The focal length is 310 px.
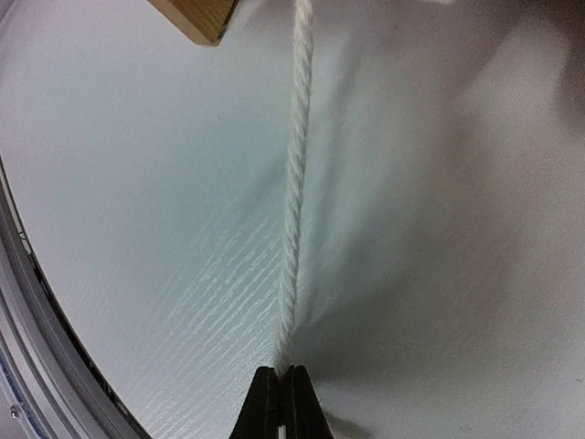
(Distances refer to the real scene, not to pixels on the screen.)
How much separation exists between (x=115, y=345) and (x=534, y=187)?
0.581 feet

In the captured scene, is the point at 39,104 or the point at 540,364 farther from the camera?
the point at 39,104

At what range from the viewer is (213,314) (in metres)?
0.11

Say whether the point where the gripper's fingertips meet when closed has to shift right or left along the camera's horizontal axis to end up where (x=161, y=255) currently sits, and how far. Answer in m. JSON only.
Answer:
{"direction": "left", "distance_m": 0.048}

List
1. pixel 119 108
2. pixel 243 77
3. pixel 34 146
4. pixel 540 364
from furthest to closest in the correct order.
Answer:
pixel 34 146
pixel 119 108
pixel 243 77
pixel 540 364

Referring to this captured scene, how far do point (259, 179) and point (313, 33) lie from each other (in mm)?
60

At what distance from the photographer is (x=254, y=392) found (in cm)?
7.6

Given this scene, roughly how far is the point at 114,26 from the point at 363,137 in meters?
0.16

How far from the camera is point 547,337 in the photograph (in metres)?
0.07

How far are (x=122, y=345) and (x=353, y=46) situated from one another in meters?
0.15

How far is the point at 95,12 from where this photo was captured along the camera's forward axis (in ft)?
0.50

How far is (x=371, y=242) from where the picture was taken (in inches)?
3.66

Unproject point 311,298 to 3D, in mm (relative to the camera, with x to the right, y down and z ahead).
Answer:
(8, 25, 97)

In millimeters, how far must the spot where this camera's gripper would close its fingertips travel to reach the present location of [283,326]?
18

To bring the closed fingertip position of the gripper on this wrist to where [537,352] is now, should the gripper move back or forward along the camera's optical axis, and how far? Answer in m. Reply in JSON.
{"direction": "back", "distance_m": 0.021}

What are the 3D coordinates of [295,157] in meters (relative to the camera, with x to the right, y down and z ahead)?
(0.003, -0.020, 0.101)

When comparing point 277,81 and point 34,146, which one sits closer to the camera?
point 277,81

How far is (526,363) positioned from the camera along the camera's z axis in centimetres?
7.4

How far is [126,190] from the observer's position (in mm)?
125

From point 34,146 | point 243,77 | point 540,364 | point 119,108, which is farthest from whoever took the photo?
point 34,146

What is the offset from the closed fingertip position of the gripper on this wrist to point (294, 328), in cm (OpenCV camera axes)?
(0.3, -1.7, 0.5)

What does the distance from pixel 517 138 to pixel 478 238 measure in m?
0.04

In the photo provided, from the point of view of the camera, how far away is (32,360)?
0.439 ft

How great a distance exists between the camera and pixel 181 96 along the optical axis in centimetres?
12.0

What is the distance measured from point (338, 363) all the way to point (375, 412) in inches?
0.88

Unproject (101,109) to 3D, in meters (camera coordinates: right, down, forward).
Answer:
(-0.095, -0.057, 0.136)

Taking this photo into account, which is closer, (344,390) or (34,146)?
(344,390)
